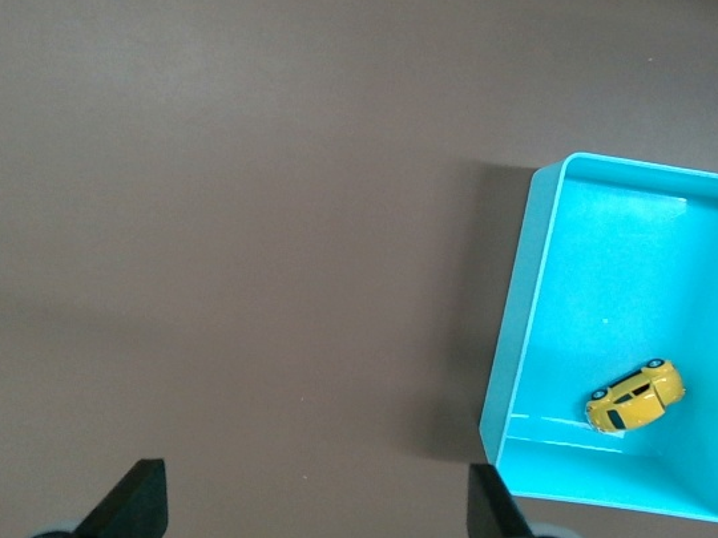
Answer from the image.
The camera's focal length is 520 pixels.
How far is the surface at (259, 226) from where the picture was taken?
a: 54.0 cm
b: 106.4 cm
c: 412.8 cm
d: 209.6 cm
a: 54.0 cm
Estimate the real-world distance between the surface at (602, 425) and the bin at (512, 339).
a: 16.8 cm
b: 37.4 cm
c: 25.1 cm
d: 11.3 cm
a: 16.8 cm
How far is the surface at (665, 509) to the surface at (713, 245)?
a: 55.7 cm
b: 39.1 cm
c: 27.4 cm
c: 27.4 cm
The surface at (665, 509) or the surface at (602, 425): which one is farther away from the camera?
a: the surface at (602, 425)
b: the surface at (665, 509)
a: the surface at (602, 425)
Next, the distance between the surface at (587, 408) and the car at (636, 396).
a: 3.8 cm
b: 5.3 cm
b: 5.3 cm
